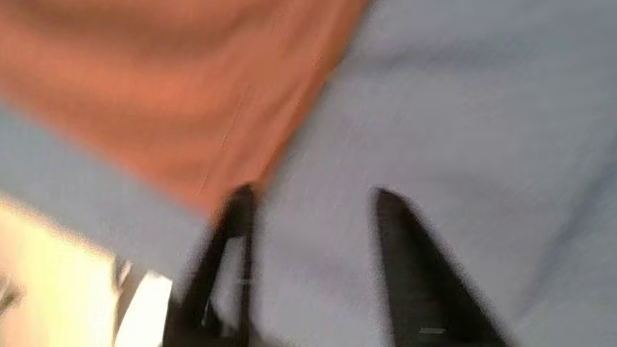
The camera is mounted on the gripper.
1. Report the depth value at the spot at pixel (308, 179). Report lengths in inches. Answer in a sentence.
The camera sees the spot at pixel (308, 179) at a depth of 8.0 in.
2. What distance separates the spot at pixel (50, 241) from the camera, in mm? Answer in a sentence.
Looking through the camera, the spot at pixel (50, 241) is about 1216 mm away.
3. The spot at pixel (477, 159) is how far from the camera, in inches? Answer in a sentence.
The spot at pixel (477, 159) appears at a camera distance of 7.0 in.
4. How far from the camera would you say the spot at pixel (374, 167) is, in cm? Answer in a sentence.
Seen from the camera, the spot at pixel (374, 167) lies at a depth of 19.2 cm.
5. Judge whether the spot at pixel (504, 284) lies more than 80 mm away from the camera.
yes
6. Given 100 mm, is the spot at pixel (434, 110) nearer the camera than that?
no
